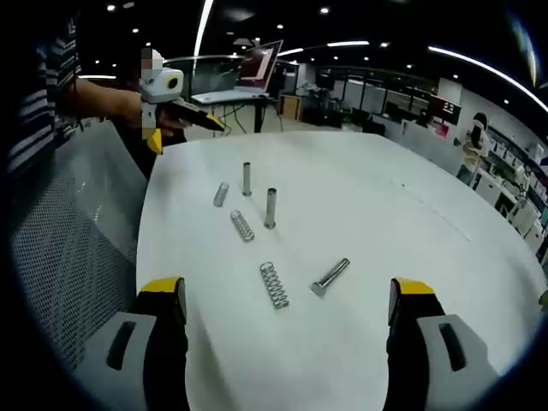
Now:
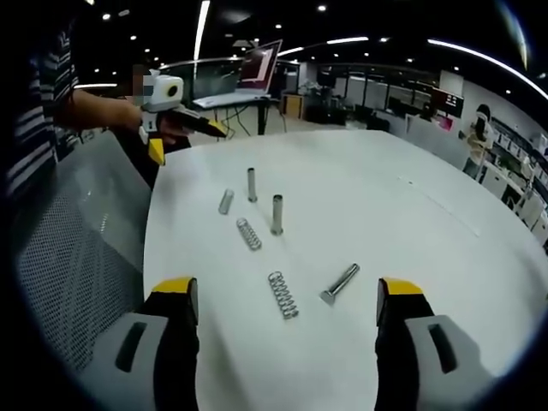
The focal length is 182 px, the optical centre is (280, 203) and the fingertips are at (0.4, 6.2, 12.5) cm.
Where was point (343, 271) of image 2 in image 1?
[333, 265]
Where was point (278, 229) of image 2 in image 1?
[271, 223]
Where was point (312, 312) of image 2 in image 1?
[303, 303]
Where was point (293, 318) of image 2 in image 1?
[283, 308]
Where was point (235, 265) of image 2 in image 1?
[227, 256]
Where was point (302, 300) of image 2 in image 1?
[293, 291]
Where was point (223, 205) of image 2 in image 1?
[217, 198]
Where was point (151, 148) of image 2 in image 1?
[149, 138]
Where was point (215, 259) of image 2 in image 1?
[208, 250]
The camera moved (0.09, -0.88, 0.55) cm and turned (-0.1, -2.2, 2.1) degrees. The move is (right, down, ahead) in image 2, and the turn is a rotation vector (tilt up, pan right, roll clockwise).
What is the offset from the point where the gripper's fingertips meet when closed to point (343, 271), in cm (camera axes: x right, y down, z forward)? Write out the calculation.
Same point in image 1: (333, 265)
Lens distortion: small
With the camera's turn undone = (333, 265) rotated by (0.1, 2.2, -2.1) degrees = (343, 263)
Shift in y = 263 − 271 = -8 px, too small to triangulate
Depth by eye ≈ 19.6 cm
Right of the camera ≈ 7.4 cm
Down from the camera ≈ 8.0 cm
From the fingertips = (right, down, depth) − fingertips = (7.4, 8.0, 19.6) − (0.4, 6.2, 12.5) = (7.0, 1.8, 7.1) cm
Between the fingers? no
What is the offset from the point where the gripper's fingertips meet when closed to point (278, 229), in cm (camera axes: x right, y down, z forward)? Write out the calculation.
Same point in image 1: (271, 223)
Lens distortion: small
With the camera's turn undone = (271, 223) rotated by (0.1, 2.2, -2.1) degrees = (279, 223)
Shift in y = 223 − 229 = -6 px, too small to triangulate
Depth by eye ≈ 24.3 cm
Right of the camera = (x − centre x) × depth / focal length = (278 − 280) × 24.3 / 182 = -0.3 cm
Down from the camera = (y − centre y) × depth / focal length = (229 − 203) × 24.3 / 182 = 3.5 cm
From the fingertips = (right, down, depth) − fingertips = (-0.3, 3.5, 24.3) − (0.4, 6.2, 12.5) = (-0.7, -2.7, 11.8) cm
Between the fingers? no
